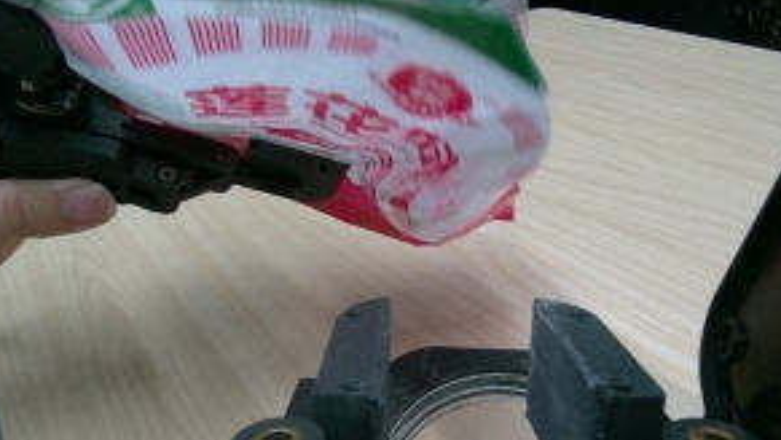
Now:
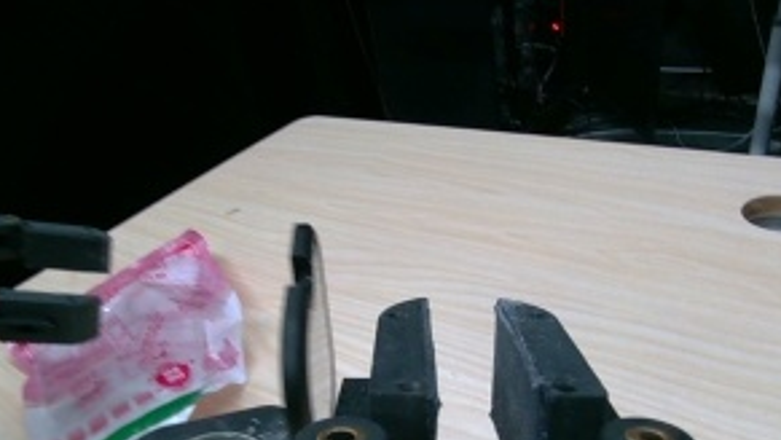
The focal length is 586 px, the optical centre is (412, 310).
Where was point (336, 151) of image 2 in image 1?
[581, 49]
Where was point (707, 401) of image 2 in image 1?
out of view
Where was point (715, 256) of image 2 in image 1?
out of view
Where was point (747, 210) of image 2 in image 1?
out of view
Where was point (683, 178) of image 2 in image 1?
out of view
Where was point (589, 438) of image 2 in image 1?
on the gripper
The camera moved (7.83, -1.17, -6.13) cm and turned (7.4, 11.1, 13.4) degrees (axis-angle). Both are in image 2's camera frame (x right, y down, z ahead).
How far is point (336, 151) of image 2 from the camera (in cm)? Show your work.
Match in image 1: (581, 49)
Lens distortion: small
With the camera's turn undone = (581, 49) rotated by (-7.4, -11.1, -13.4) degrees = (408, 124)
Shift in x = 408 - 336 = 72 px
Pixels from centre = 408 - 412 = -4 px
Depth = (focal length * move right - pixels from centre * move ahead) / shift = (586 * 7.83 - (-4) * (-6.13)) / 72 = (4588.38 - 24.52) / 72 = 4563.86 / 72 = 63.4 cm
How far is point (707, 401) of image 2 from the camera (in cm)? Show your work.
Match in image 1: out of view, so can't triangulate
Depth: about 29.1 cm
